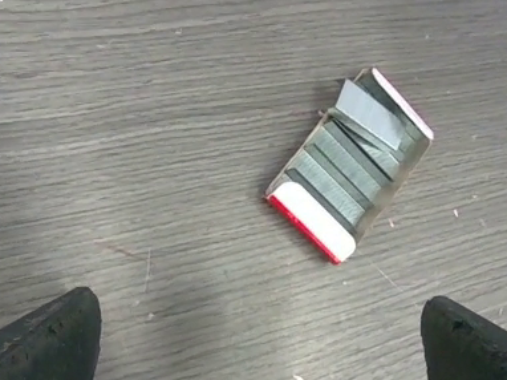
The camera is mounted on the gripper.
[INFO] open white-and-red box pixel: (x=351, y=166)
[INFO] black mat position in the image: no black mat in view
